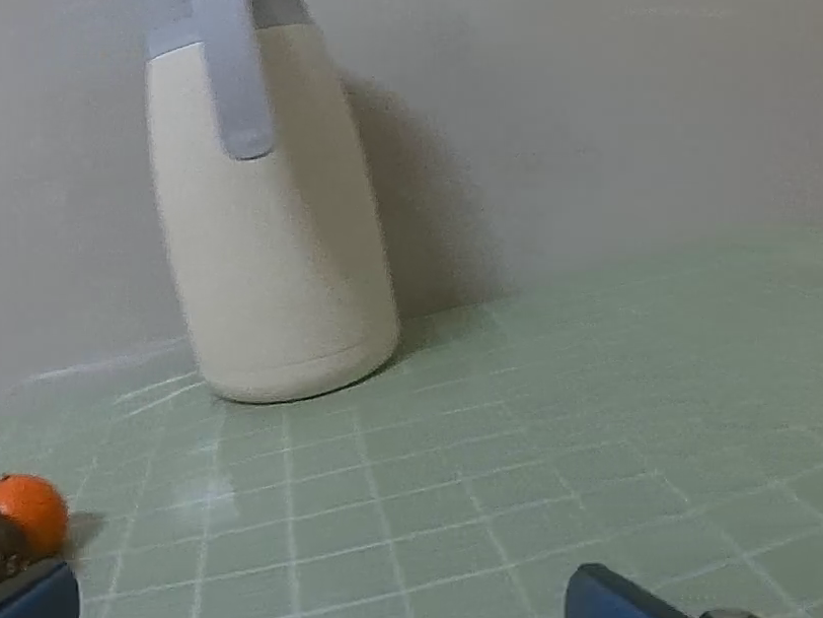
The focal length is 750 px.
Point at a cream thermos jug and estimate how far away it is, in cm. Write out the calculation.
Location: (267, 207)
Edge pixels: (155, 187), (359, 142)
Apparent span = √((359 - 155)² + (187 - 142)²) = 209 px
Real span ≈ 11.7 cm
Distance from the camera = focal length × real span / apparent span = 750 × 11.7 / 209 = 42.0 cm
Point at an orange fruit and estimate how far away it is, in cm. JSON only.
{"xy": [29, 500], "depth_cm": 29.7}
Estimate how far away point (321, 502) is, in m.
0.313
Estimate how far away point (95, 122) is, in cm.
49.1
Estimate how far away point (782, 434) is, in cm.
27.2
